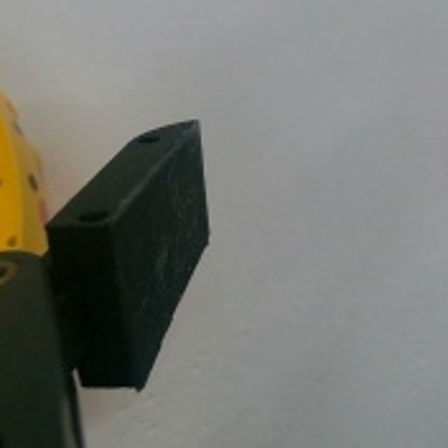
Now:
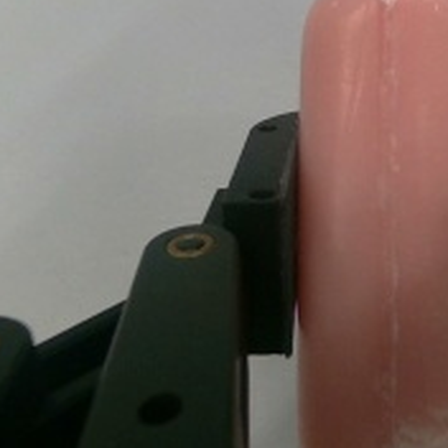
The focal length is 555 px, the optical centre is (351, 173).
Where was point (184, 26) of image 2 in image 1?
out of view
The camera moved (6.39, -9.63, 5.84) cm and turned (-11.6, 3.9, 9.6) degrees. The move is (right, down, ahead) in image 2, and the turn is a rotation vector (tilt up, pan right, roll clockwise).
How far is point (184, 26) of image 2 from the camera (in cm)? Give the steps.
In image 1: out of view, so can't triangulate
Estimated depth ≈ 19.0 cm
